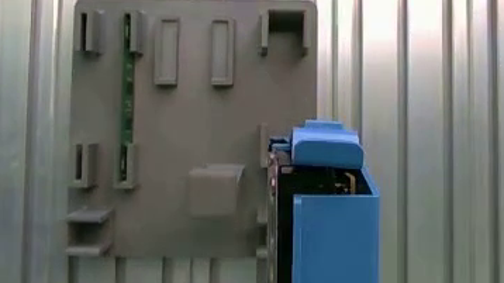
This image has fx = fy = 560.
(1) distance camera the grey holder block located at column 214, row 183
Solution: 12.9 inches.
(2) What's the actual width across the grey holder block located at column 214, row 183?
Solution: 1.2 inches.
